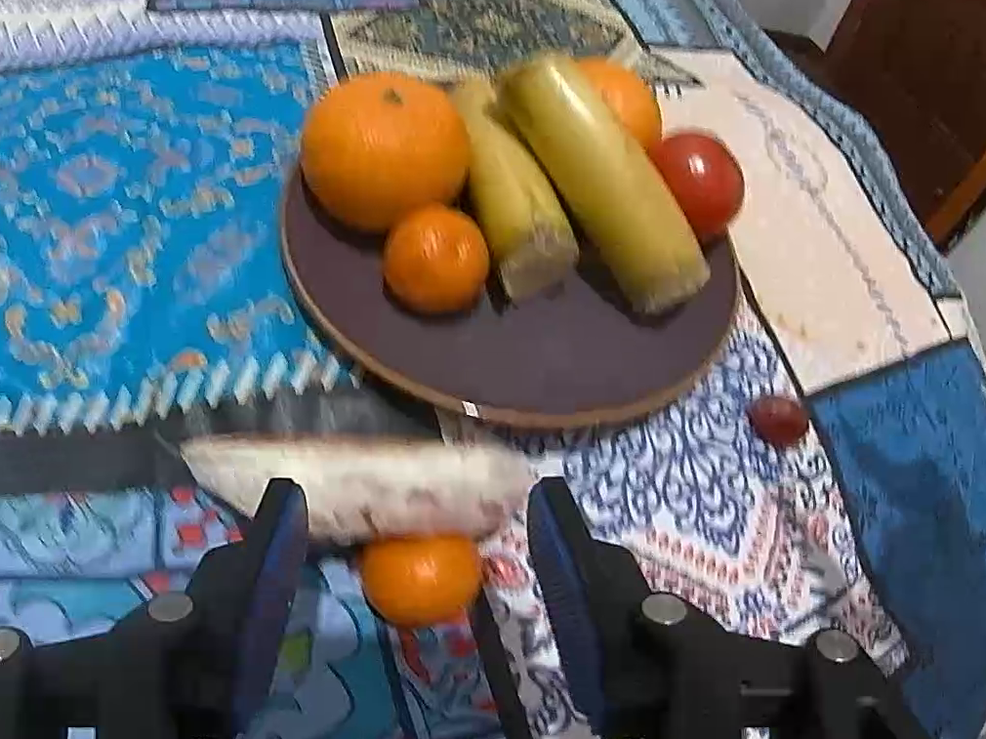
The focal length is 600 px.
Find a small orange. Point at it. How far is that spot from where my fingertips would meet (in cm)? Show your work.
Where the fingertips would meet: at (420, 498), depth ≈ 13.1 cm
Small orange: at (437, 251), depth ≈ 20.5 cm
Forward = object depth - fingertip depth = 20.5 - 13.1 = 7.4 cm
Right of the fingertips ≈ 0.6 cm
Down from the fingertips ≈ -6.6 cm
Straight-line distance = sqrt(forward^2 + right^2 + down^2) = sqrt(7.4^2 + 0.6^2 + (-6.6)^2) = 9.9 cm
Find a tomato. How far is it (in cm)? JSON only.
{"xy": [698, 168], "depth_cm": 22.3}
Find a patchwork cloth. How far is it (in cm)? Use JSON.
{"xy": [30, 282], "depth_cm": 20.8}
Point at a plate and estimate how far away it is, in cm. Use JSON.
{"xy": [556, 361], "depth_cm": 22.0}
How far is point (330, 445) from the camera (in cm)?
15.5
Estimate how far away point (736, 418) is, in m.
0.218
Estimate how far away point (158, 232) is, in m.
0.229
